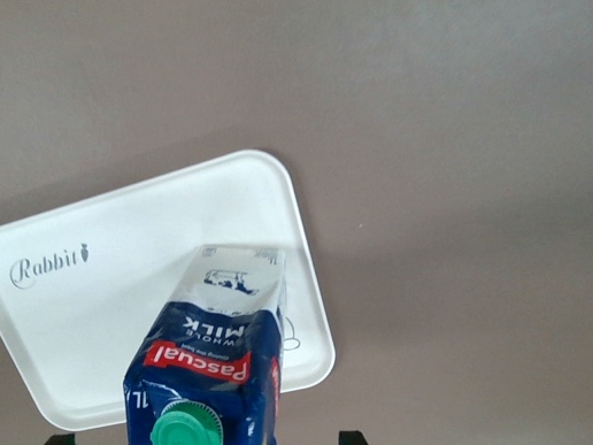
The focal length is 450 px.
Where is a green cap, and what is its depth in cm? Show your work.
Pixel: (186, 431)
Edges: (151, 437), (222, 437)
Apparent span = 222 - 151 = 71 px
Real span ≈ 3.3 cm
Distance = focal length × real span / apparent span = 450 × 3.3 / 71 = 20.9 cm
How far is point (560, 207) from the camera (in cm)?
34.3
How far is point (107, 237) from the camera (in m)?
0.389
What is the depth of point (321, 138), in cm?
34.6
